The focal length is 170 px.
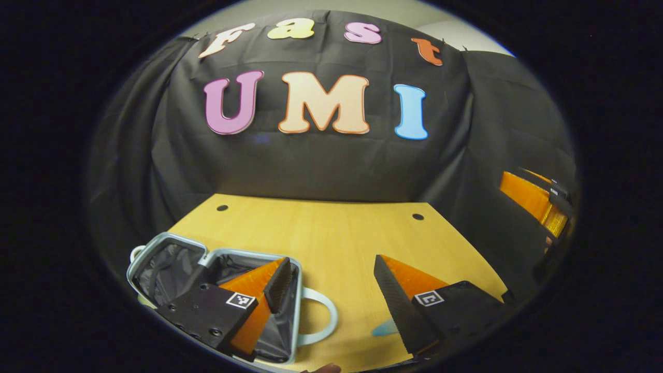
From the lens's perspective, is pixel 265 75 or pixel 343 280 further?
pixel 265 75

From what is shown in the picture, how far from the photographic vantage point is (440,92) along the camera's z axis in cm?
53.8

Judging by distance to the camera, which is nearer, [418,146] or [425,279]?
[425,279]

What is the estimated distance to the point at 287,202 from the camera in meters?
0.689

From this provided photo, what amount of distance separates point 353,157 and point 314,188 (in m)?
0.224

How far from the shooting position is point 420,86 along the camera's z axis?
1.711ft

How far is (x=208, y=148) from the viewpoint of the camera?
56.9 cm

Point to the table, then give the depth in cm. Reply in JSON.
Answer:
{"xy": [320, 228], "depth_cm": 53.9}

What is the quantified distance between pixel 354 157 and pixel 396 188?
0.271 metres

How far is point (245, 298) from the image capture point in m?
0.063

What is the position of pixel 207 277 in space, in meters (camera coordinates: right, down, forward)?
(-0.262, 0.213, 0.229)

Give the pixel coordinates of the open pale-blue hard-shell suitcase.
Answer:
(170,269)

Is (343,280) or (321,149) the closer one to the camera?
(343,280)

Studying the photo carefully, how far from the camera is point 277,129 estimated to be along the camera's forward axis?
57.1 cm

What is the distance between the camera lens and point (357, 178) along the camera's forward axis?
0.703 m

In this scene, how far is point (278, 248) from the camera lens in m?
0.426

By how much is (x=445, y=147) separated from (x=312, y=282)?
0.846 meters

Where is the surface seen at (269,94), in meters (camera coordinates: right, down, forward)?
(-0.231, -0.405, 0.494)

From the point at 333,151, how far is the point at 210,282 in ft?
2.067
